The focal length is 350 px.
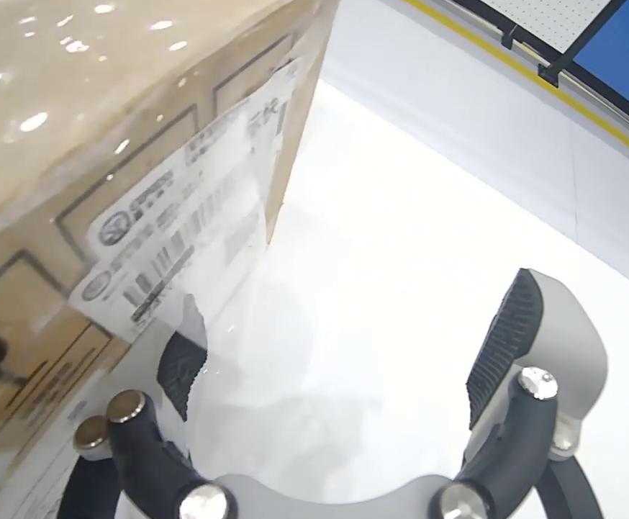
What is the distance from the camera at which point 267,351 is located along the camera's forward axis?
0.666ft

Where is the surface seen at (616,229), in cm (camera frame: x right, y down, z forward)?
(127.3, -11.7, 131.9)

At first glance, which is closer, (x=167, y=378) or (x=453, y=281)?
(x=167, y=378)

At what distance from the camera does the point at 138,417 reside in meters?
0.079

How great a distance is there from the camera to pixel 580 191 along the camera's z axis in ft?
4.473

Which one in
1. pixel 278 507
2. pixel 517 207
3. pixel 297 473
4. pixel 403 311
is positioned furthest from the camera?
pixel 517 207

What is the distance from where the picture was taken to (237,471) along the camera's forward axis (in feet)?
0.578

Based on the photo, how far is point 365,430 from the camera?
0.196 m

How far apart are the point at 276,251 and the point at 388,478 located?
14.8cm

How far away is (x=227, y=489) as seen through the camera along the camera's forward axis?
0.065 metres

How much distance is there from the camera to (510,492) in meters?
0.057

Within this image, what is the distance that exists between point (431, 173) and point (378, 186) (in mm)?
58

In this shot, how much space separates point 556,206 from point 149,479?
1.585 meters

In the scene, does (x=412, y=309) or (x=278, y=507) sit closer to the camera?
(x=278, y=507)

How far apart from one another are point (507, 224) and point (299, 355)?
0.707 ft

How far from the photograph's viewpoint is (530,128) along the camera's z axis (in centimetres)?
146.3

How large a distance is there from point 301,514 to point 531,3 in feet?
7.522

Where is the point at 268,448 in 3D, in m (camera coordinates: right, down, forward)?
(-0.025, 0.100, 0.183)

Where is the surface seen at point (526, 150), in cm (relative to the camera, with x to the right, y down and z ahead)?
(89.8, -45.5, 138.8)

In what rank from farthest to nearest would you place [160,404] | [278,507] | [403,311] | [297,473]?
[403,311]
[297,473]
[160,404]
[278,507]

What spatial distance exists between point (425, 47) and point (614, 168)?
1.099 metres

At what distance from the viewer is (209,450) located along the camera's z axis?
178 mm

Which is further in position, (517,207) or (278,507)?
(517,207)
